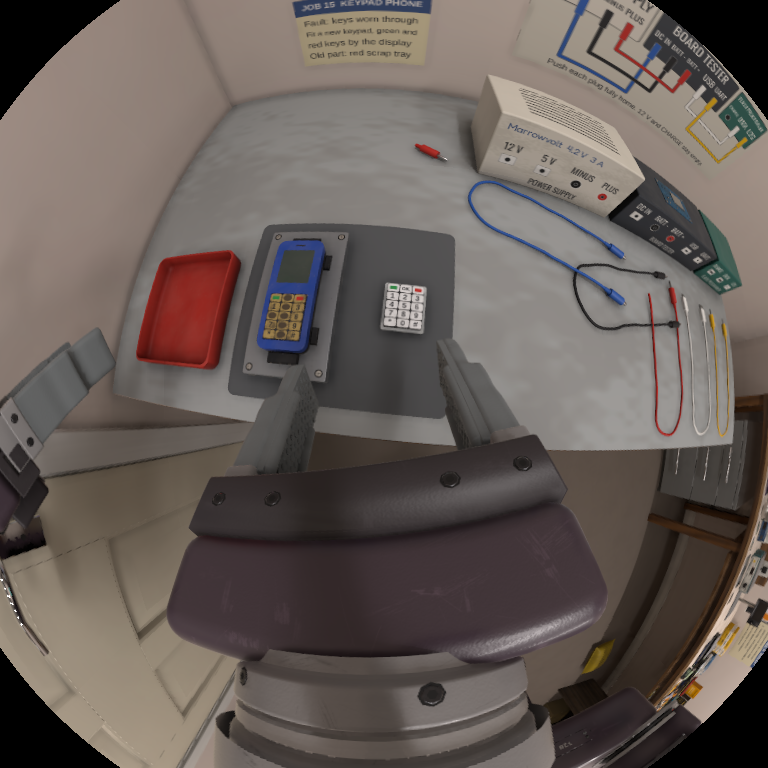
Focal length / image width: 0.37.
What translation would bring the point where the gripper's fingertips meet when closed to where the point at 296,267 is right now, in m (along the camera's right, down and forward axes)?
(-0.076, -0.103, 0.085)

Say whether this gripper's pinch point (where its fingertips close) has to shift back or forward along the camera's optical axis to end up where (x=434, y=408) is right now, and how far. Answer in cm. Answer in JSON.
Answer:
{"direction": "forward", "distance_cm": 10.3}

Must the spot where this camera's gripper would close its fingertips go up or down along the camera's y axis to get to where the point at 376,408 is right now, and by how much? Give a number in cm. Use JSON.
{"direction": "down", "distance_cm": 2.8}

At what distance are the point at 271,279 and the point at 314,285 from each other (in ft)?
0.14

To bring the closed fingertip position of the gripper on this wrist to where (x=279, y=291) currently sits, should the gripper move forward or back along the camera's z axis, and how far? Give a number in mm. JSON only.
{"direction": "forward", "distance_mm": 82}

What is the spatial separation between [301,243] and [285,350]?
0.352ft

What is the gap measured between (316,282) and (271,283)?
0.04 metres

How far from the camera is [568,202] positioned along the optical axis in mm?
287

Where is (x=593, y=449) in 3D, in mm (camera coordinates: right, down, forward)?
(242, 76, 256)

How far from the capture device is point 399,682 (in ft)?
0.07

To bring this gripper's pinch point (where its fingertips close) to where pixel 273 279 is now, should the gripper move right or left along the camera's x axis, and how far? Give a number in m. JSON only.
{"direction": "left", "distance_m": 0.098}

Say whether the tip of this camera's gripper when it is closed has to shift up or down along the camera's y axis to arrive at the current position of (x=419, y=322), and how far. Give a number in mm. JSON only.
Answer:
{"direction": "up", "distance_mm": 50}

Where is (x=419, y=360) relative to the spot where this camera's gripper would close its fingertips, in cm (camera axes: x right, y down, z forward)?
(3.9, -1.6, 10.7)

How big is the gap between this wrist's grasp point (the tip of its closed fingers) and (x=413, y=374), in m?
0.11

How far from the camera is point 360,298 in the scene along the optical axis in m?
0.27

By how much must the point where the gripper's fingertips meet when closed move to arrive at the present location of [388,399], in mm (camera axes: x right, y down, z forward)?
(10, 20, 104)

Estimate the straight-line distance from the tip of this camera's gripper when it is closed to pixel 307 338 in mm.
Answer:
108

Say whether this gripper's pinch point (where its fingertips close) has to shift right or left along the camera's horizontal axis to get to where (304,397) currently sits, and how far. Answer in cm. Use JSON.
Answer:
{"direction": "left", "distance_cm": 3.5}

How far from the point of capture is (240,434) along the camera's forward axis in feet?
2.20

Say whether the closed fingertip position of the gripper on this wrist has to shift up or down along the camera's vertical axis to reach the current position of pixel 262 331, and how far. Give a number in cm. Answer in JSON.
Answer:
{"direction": "up", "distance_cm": 4.1}
